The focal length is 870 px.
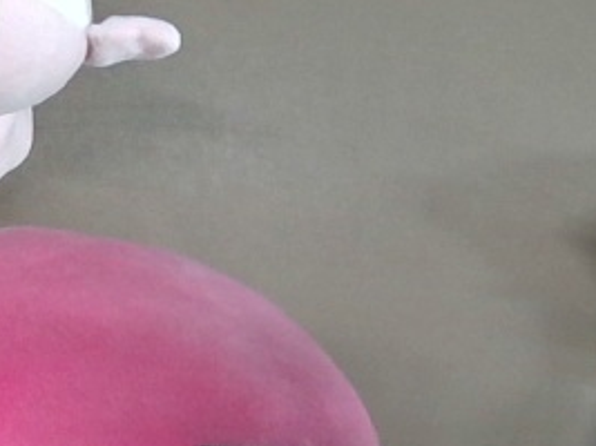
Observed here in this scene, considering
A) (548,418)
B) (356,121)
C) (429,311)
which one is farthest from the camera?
(548,418)

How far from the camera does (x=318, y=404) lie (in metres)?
0.193

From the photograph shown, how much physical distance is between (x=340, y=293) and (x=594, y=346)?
265mm

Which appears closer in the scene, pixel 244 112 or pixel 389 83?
pixel 244 112

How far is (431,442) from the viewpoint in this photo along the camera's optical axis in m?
0.660

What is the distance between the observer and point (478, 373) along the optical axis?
0.680 m

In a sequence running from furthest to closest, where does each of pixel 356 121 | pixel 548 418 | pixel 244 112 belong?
1. pixel 548 418
2. pixel 356 121
3. pixel 244 112

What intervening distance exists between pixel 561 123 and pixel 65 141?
0.392 m

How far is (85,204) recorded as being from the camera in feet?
1.688

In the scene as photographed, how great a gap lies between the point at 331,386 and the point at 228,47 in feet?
1.273

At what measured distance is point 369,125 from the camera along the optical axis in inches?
24.12

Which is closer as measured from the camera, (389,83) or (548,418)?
(389,83)

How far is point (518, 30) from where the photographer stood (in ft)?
2.213

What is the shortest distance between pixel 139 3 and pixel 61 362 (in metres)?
0.382

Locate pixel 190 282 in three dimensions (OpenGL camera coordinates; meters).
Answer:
(-0.026, -0.015, -0.208)

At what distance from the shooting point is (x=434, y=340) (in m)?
0.654

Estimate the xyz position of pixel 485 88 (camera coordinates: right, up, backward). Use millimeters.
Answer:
(135, 96, -662)

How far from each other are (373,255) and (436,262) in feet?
0.186

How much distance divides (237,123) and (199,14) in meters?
0.069

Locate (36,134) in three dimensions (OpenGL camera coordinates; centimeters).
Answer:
(-15.0, 5.0, -49.8)

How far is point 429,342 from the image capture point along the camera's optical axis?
0.653 metres

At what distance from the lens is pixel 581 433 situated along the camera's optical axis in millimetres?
744

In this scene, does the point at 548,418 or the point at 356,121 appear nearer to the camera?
the point at 356,121
